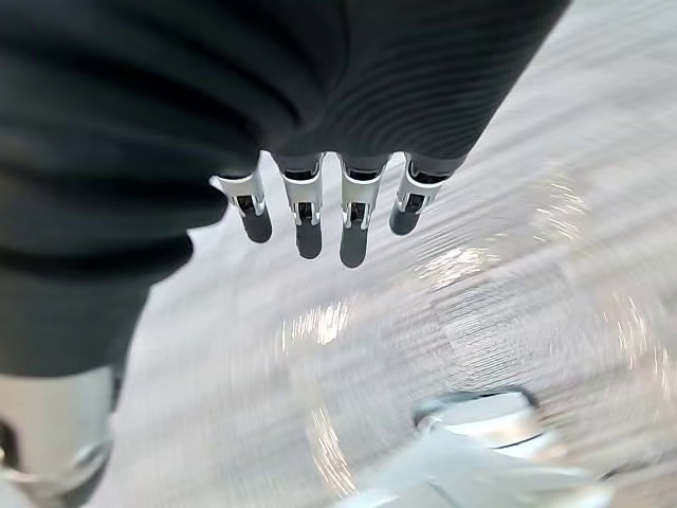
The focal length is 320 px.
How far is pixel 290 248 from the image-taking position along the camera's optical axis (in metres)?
0.690

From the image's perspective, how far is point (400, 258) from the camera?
62.2cm

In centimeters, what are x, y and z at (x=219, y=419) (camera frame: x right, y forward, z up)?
(-22.9, 65.6, -31.5)

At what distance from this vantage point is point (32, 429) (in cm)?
11.7

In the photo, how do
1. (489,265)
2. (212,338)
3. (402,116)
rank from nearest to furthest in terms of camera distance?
1. (402,116)
2. (489,265)
3. (212,338)

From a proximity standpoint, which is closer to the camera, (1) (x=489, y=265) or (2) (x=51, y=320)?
(2) (x=51, y=320)

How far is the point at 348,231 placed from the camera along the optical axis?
18.9cm

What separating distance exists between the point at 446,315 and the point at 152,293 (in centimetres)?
66.7

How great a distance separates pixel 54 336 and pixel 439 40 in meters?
0.098

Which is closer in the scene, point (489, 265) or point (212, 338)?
point (489, 265)

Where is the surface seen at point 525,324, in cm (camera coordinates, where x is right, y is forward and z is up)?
(32.8, 53.8, -9.7)

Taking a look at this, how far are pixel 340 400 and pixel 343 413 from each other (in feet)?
0.074

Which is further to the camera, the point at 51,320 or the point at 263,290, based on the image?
the point at 263,290

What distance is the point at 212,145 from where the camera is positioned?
0.053 m

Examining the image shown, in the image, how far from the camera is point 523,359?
526mm

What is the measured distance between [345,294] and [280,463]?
342 mm

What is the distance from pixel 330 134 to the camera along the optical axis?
0.242 ft

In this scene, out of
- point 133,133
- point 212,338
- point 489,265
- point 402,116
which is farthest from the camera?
point 212,338

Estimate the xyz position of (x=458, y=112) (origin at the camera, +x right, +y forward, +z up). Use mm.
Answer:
(27, 68, 33)

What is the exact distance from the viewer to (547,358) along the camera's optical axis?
0.518 m

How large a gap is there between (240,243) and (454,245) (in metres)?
0.457

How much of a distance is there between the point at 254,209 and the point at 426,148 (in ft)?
0.485

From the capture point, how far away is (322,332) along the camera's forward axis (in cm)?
63.5
